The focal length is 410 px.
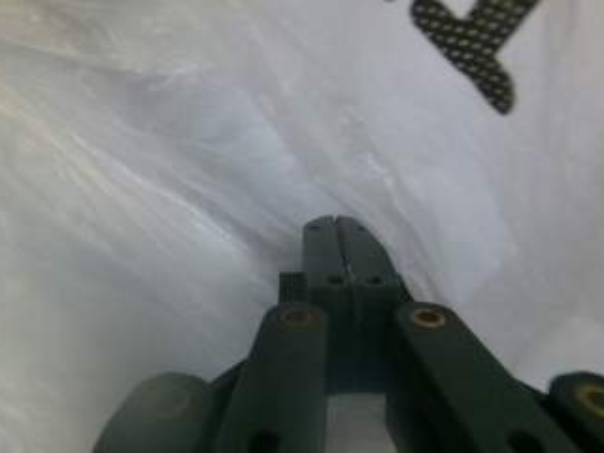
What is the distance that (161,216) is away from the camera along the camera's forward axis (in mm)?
128

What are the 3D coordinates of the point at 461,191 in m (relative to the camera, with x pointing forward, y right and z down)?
(0.142, 0.055, -0.012)

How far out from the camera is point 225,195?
0.133m

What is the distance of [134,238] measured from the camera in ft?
0.410

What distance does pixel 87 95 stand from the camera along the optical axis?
12.6cm

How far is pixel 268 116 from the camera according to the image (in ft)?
0.442

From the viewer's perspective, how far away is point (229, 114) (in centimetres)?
13.3

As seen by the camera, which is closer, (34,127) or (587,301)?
(34,127)

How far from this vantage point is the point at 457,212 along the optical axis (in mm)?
142

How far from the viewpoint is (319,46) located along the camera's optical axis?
0.130 meters

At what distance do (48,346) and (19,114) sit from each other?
7.1cm

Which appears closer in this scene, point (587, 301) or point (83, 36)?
point (83, 36)

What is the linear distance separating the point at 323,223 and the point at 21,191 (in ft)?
0.292

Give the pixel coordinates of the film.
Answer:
(91, 189)

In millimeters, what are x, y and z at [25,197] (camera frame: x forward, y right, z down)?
(120, -81, -9)

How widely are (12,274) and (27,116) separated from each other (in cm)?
4.8

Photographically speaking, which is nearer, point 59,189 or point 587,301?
point 59,189

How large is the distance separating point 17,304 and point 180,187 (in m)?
0.061
